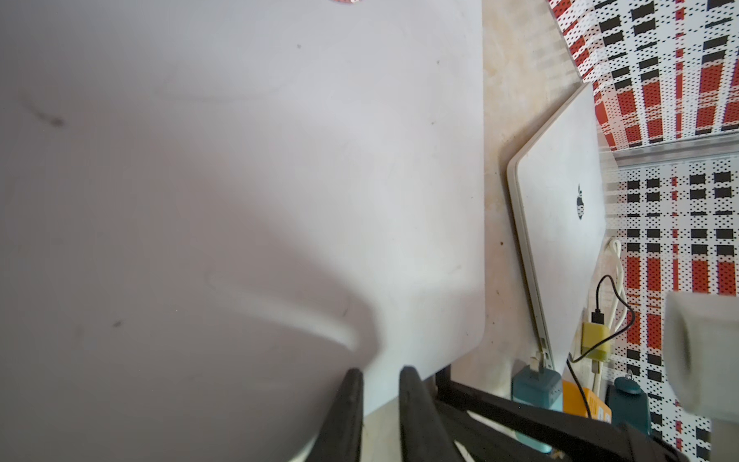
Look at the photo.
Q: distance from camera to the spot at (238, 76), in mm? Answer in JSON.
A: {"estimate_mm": 71}
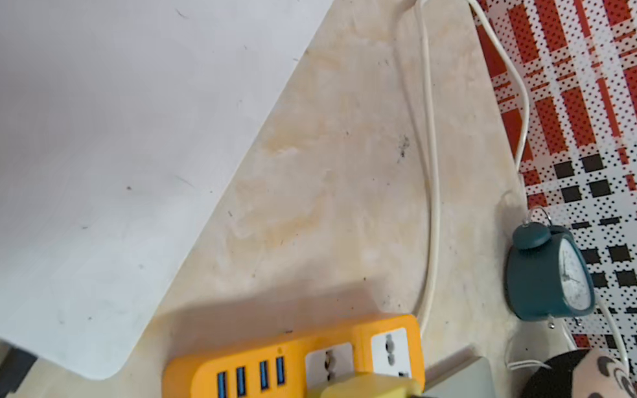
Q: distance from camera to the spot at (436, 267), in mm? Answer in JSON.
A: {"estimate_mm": 360}
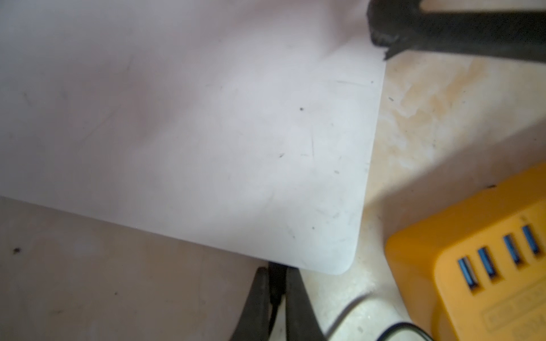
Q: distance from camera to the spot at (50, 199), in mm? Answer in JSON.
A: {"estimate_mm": 84}
